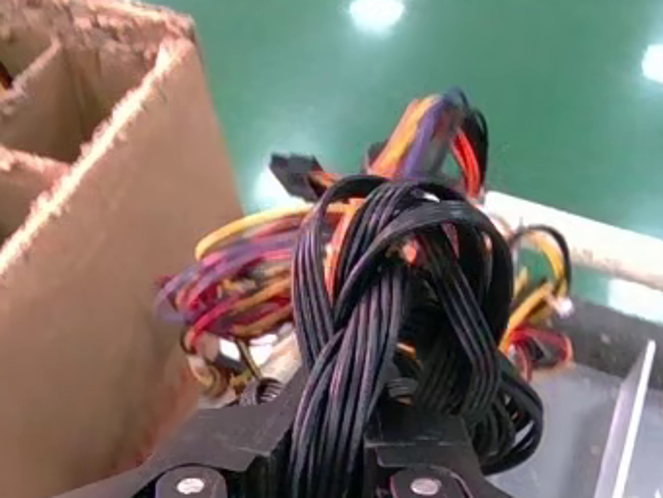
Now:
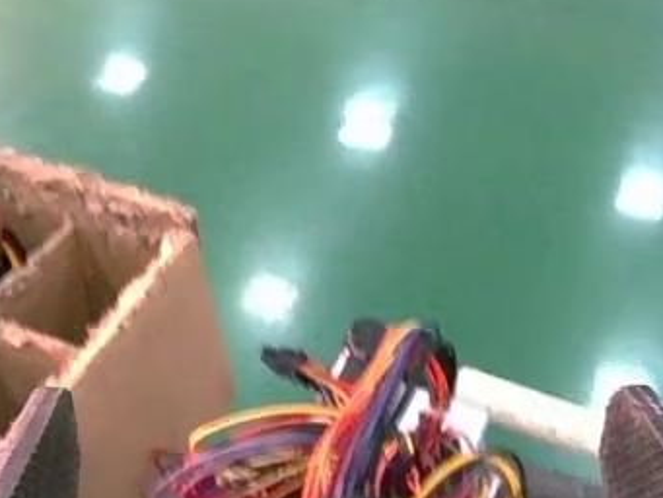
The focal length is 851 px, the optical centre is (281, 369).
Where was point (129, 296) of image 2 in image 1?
[123, 109]
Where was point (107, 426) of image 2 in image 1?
[108, 250]
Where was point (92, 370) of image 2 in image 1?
[86, 185]
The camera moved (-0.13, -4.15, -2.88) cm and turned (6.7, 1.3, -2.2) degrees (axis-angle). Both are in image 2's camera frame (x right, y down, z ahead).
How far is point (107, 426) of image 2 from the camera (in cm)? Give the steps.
In image 1: (108, 250)
Lens distortion: small
Without the rotation = (108, 250) rotated by (-6.7, -1.3, 2.2) degrees = (92, 343)
Disparity in y = 343 - 426 = -83 px
Pixels from centre = 343 - 369 = -26 px
Depth = (focal length × move down - pixels from centre × move ahead) / disparity = (851 × (-4.15) - (-26) × (-2.88)) / (-83) = (-3531.65 - 74.88) / (-83) = -3606.53 / (-83) = 43.5 cm
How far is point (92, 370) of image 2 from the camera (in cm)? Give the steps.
In image 1: (86, 185)
Lens distortion: small
Without the rotation = (86, 185) rotated by (-6.7, -1.3, 2.2) degrees = (75, 279)
Disparity in y = 279 - 370 = -91 px
Pixels from centre = 279 - 369 = -90 px
Depth = (focal length × move down - pixels from centre × move ahead) / disparity = (851 × (-4.15) - (-90) × (-2.88)) / (-91) = (-3531.65 - 259.2) / (-91) = -3790.85 / (-91) = 41.7 cm
